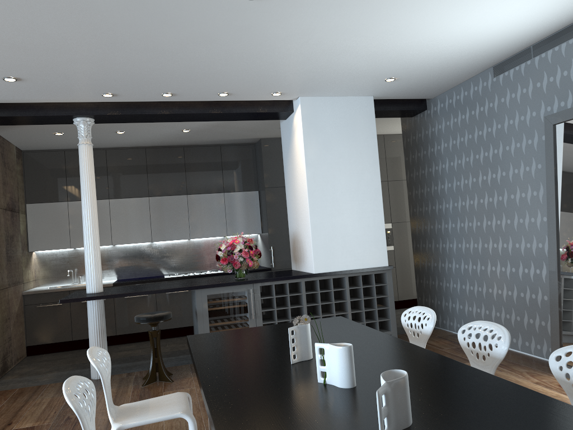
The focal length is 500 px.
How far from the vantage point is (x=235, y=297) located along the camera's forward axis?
18.1 feet

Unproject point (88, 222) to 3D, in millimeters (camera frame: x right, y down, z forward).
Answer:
(-2205, 84, 5516)

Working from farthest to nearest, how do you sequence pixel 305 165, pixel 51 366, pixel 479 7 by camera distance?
pixel 51 366 > pixel 305 165 > pixel 479 7

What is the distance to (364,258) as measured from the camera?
5866 mm

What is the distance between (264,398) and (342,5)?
2739 millimetres

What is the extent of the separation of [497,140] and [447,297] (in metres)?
2.16

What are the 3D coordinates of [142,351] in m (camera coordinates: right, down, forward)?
(-1.94, 1.84, 6.70)

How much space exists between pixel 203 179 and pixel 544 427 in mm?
7020

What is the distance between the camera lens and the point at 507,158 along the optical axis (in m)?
5.10

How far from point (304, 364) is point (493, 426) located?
1.11 meters

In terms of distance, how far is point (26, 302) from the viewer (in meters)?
6.98

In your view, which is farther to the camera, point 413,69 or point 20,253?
point 20,253

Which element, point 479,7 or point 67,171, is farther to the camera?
point 67,171

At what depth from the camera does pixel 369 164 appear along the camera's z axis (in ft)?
19.5

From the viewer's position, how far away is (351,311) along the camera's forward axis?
19.4 ft

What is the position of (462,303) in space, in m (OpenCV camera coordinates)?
(2.14, 1.08, 6.04)

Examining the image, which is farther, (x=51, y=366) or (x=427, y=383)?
(x=51, y=366)

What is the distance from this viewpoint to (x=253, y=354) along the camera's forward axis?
2.86 m

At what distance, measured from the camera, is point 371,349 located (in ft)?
8.99

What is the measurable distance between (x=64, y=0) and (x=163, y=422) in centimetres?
314

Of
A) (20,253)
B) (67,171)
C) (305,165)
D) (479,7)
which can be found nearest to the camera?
(479,7)

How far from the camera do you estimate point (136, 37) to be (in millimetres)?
3788

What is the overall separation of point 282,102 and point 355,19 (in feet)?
7.61
